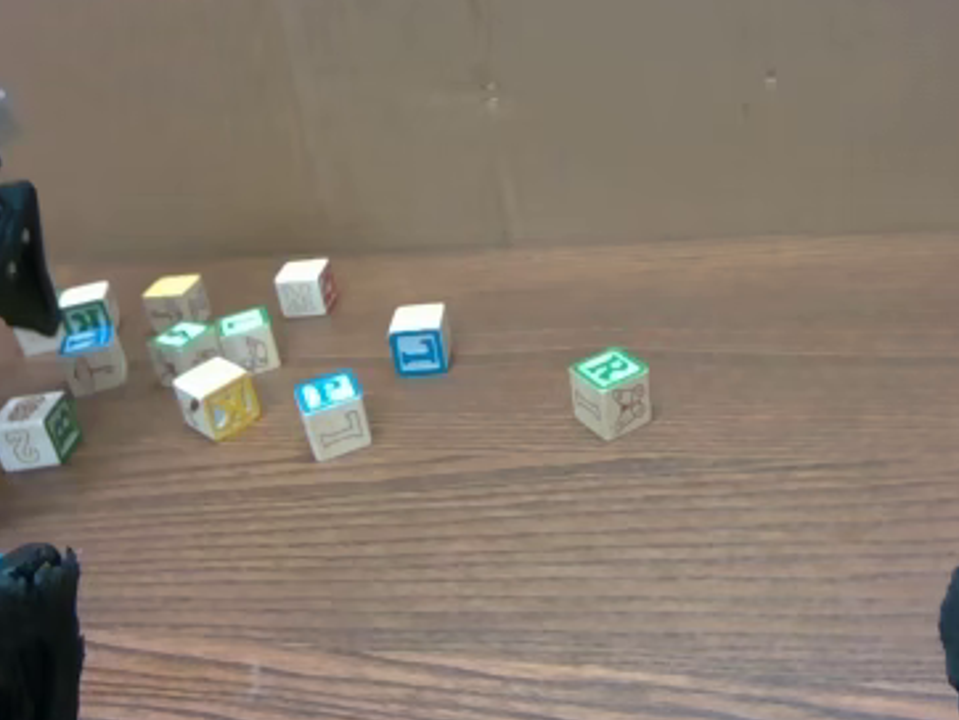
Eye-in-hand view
Query: Which way along the image's horizontal axis does the blue-faced cube located at 327,398 need to go to meet the green-faced cube located at 610,377? Reply with left or right. Return JSON.
Result: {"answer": "right"}
Query: Moving the wooden cube located at 215,387 horizontally to reach the green-faced cube located at 610,377: right or left? Return JSON.
Result: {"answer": "right"}
